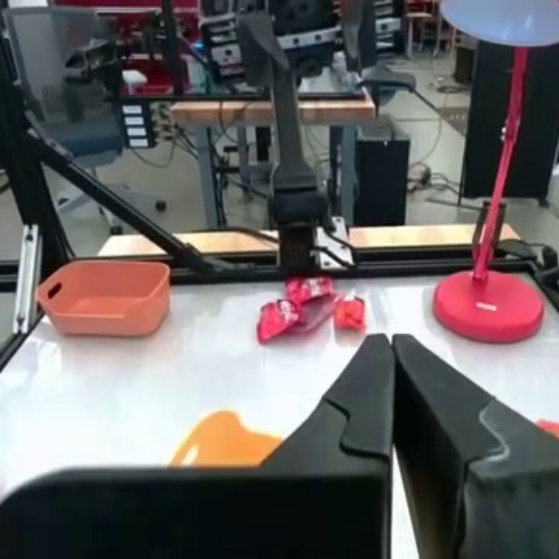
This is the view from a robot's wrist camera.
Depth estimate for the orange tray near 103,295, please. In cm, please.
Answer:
70.7 centimetres
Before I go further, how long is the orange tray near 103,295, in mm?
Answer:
167 millimetres
